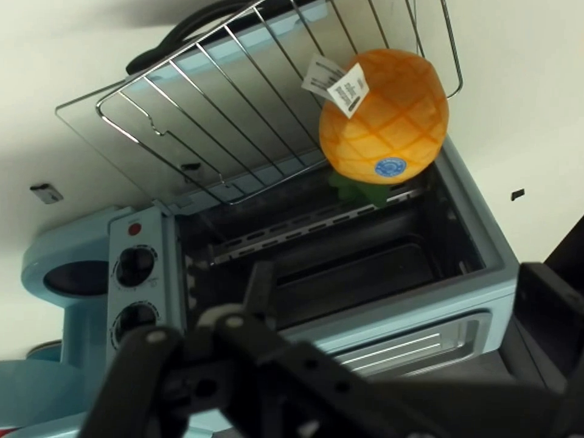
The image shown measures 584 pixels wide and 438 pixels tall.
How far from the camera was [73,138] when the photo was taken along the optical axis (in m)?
0.378

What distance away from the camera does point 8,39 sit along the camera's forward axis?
0.982 feet

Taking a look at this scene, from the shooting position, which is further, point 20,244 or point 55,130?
point 20,244

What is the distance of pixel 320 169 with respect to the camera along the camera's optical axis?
0.455 metres

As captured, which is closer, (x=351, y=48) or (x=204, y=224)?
(x=351, y=48)

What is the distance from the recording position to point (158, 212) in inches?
16.51

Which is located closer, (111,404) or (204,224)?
(111,404)

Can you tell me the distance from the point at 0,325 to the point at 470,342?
600 mm

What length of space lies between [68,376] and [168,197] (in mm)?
200

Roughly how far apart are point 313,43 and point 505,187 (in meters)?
0.373

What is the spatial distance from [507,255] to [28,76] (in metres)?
0.359

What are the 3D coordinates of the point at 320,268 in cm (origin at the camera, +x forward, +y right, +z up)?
(54.2, 3.5, -6.0)

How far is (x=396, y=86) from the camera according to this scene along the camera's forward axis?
0.258 m

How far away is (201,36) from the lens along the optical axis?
0.888 feet

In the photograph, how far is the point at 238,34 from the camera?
0.279m

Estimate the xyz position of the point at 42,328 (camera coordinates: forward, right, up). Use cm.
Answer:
(65.4, -35.7, -15.7)

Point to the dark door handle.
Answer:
[179, 37]

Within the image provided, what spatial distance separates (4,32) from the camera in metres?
0.295
